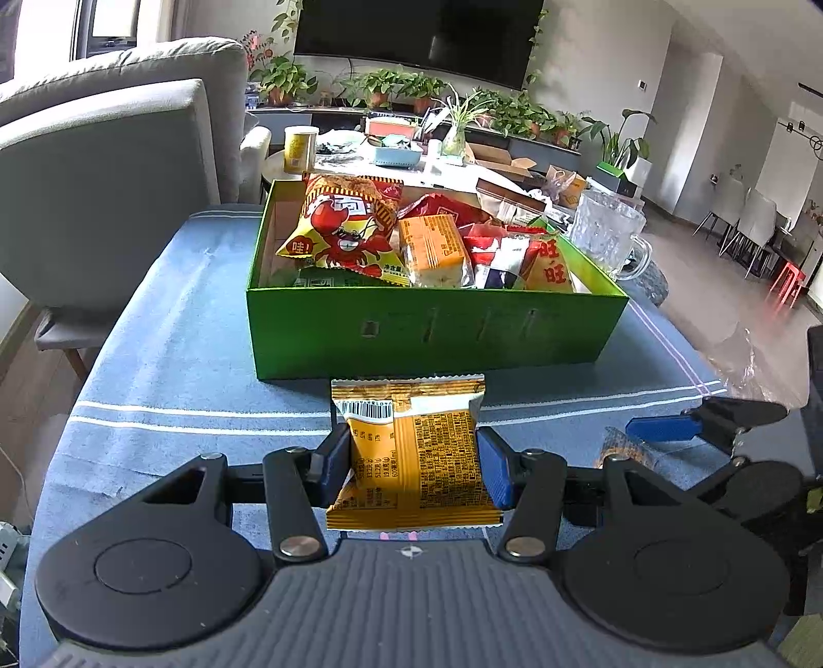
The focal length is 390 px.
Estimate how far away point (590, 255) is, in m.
0.410
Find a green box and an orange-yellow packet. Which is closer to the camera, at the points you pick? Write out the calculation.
Green box: pixel (307, 332), depth: about 22.5 cm
Orange-yellow packet: pixel (435, 256), depth: about 26.5 cm
Compare the depths: 22.5 < 26.5
Closer: green box
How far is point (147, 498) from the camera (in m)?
0.067
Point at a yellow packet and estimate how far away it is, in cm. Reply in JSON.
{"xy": [415, 465], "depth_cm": 13.8}
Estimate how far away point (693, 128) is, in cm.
286.1
